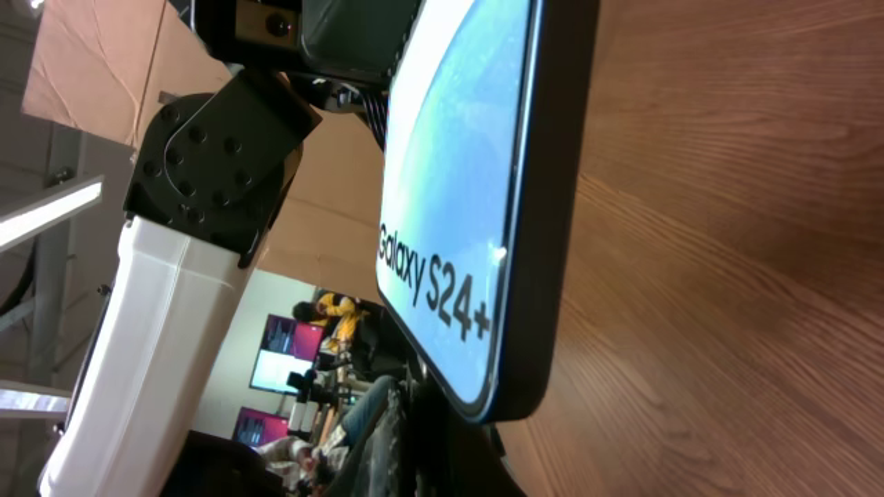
Input: Q: in the end effector's frame, how should the end effector translate to align with the phone in millimetres? A rough figure will do. Leave out the unit. Count left and down as positive.
Output: [-7, -66]
